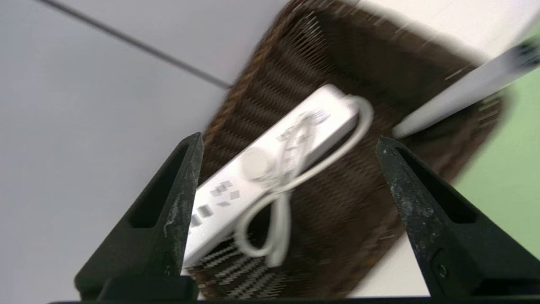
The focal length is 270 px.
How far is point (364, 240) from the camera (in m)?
0.207
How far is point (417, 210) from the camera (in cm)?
9.1
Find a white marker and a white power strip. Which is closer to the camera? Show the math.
White marker: at (459, 97), depth ≈ 16.8 cm
White power strip: at (262, 164), depth ≈ 26.0 cm
Compare the depths: 16.8 < 26.0
Closer to the camera: white marker
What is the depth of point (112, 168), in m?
0.248
